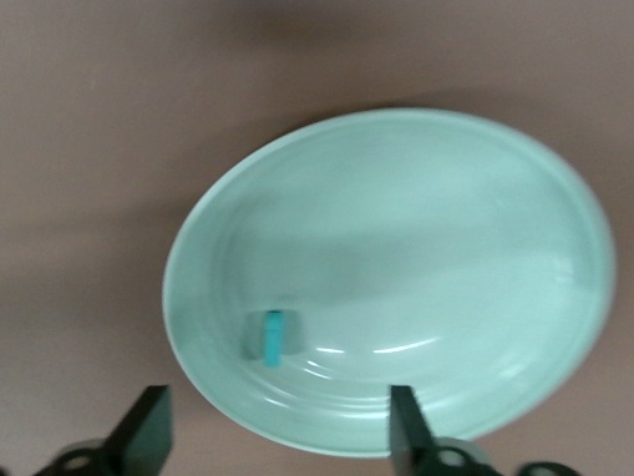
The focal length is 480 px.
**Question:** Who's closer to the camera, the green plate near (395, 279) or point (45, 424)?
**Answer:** The green plate near (395, 279).

